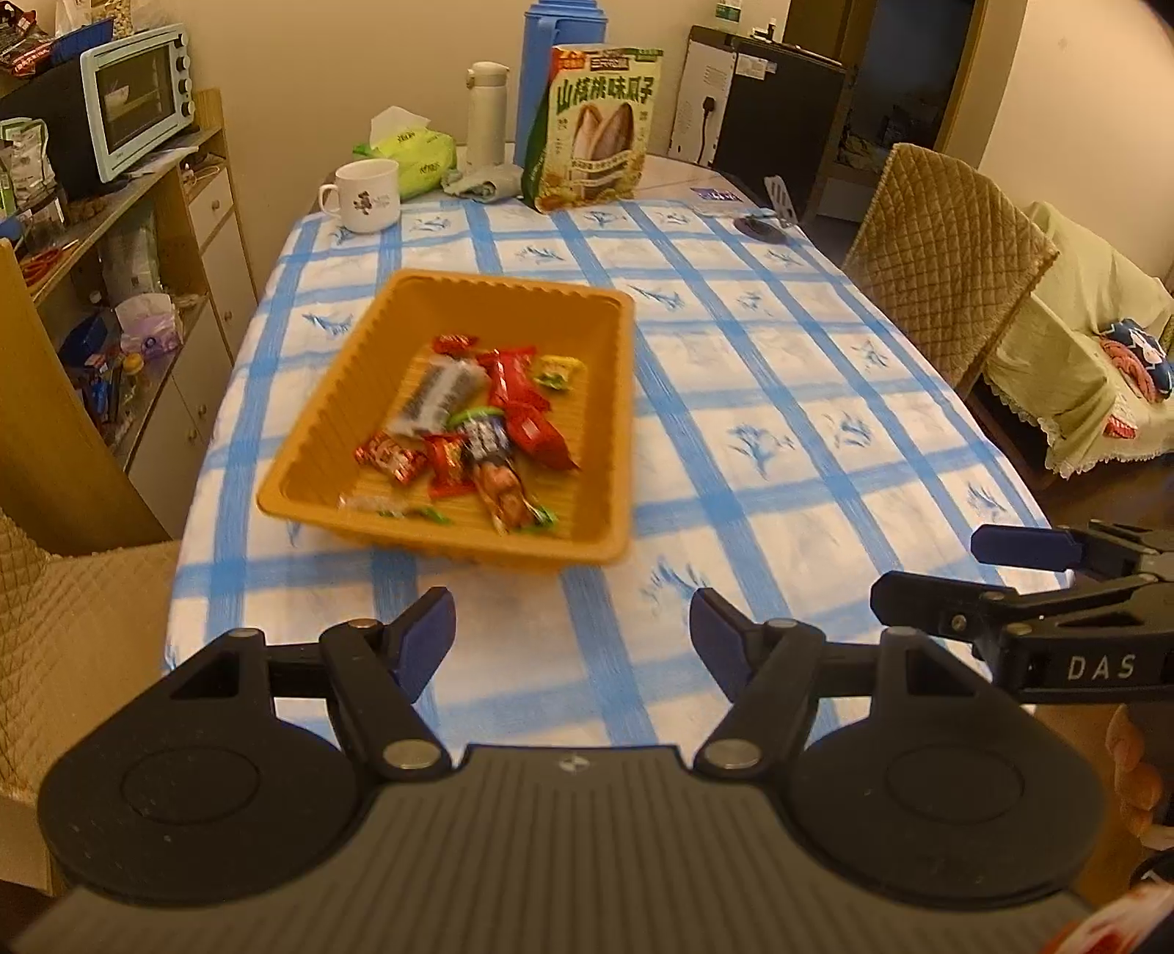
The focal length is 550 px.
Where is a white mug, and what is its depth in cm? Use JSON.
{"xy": [365, 187], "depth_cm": 57.8}
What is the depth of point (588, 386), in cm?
46.3
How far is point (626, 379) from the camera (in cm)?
37.7
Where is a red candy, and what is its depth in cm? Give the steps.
Position in the image: (527, 428)
Opposite edges: (506, 404), (564, 470)
Apparent span = sqrt((564 - 506)**2 + (470 - 404)**2) = 88 px
Physical span ~ 6.3 cm
Depth = focal length * physical span / apparent span = 550 * 6.3 / 88 = 39.4 cm
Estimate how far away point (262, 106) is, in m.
1.002
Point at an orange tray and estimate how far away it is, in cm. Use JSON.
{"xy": [376, 369], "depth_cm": 40.5}
